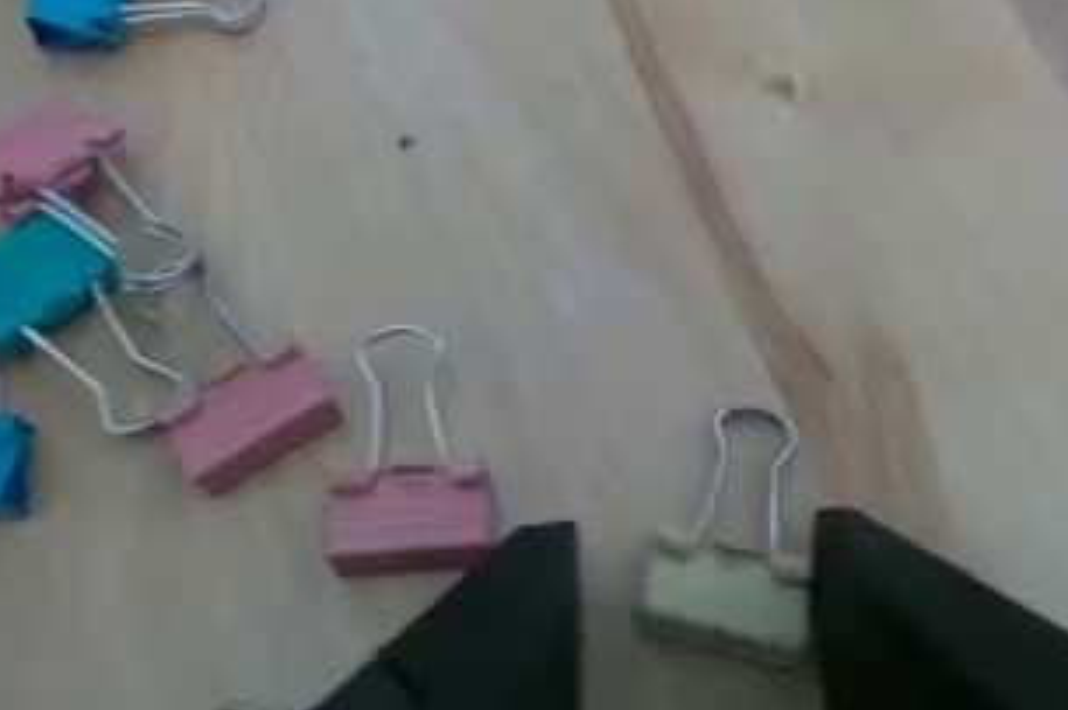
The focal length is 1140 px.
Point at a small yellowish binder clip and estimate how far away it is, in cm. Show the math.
Location: (726, 589)
Edges: (723, 414), (723, 652)
Apparent size = 652 - 414 = 238 px
Physical size ≈ 2.4 cm
Depth = focal length × physical size / apparent size = 1140 × 2.4 / 238 = 11.5 cm
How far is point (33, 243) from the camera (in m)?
0.115
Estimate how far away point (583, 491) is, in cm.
11.3
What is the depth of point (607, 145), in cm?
12.6
